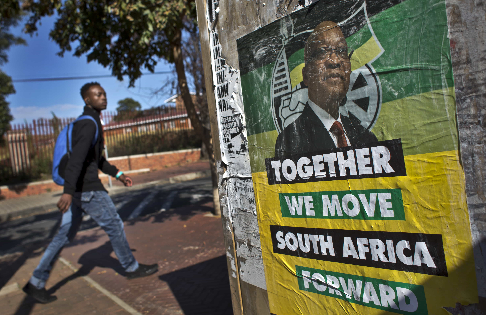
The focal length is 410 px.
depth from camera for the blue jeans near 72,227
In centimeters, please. 314.0 cm
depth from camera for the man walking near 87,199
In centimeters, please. 307.4 cm
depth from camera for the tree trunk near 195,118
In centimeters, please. 473.8 cm
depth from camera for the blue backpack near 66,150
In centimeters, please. 307.8 cm
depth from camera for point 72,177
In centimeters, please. 287.7 cm
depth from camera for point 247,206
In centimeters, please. 182.0 cm
